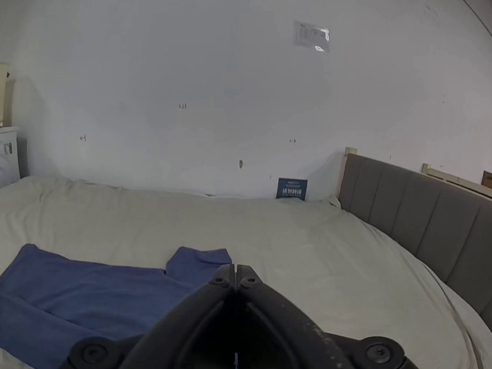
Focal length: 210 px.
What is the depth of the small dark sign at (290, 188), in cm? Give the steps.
True span ≈ 17.2 cm
Opposite edges: (277, 187), (306, 190)
Span in the image = √((306 - 277)² + (190 - 187)²) = 29 px
Distance = focal length · true span / span in the image = 210 · 17.2 / 29 = 124.6 cm
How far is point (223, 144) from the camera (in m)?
1.073
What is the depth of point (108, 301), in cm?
31.6
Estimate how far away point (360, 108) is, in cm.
106.7
